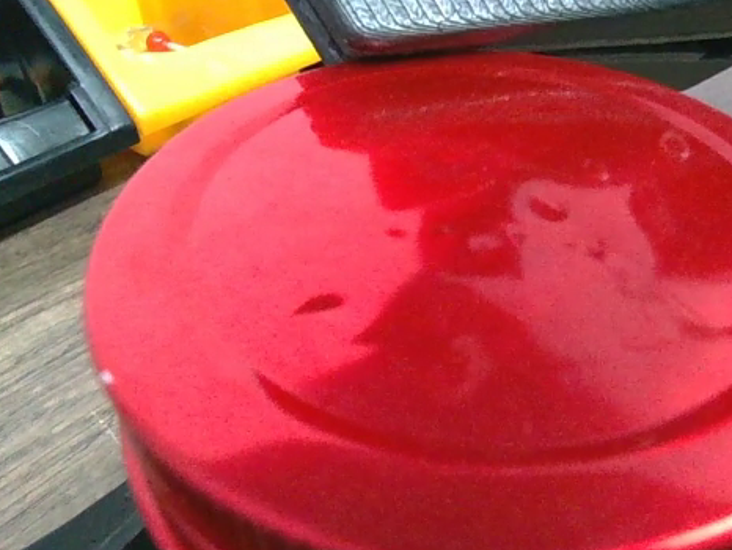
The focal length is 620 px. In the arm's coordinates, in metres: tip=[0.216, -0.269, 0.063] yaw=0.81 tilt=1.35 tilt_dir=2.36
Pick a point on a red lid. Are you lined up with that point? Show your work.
Red lid: at (501, 316)
Where the gripper would land, going straight down: (464, 451)
Error right in the image: about 0.000 m
Error up in the image: about -0.018 m, ignoring height (the point only appears above the landing spot because of the viewpoint)
Image right, in the arm's axes = (cos(yaw), sin(yaw)) = (cos(0.81), sin(0.81)) = (0.689, 0.724)
Image up, in the arm's axes = (-sin(yaw), cos(yaw)) = (-0.724, 0.689)
Move = error right * image right + error up * image up = 0.000 * (0.689, 0.724) + (-0.018) * (-0.724, 0.689) = (0.013, -0.012) m
Goal = tip + move = (0.216, -0.269) + (0.013, -0.012) = (0.229, -0.281) m
Distance to move = sqrt(0.013^2 + (-0.012)^2) = 0.018 m
Lined up (within 0.02 m)? 0.018 < 0.02, so yes
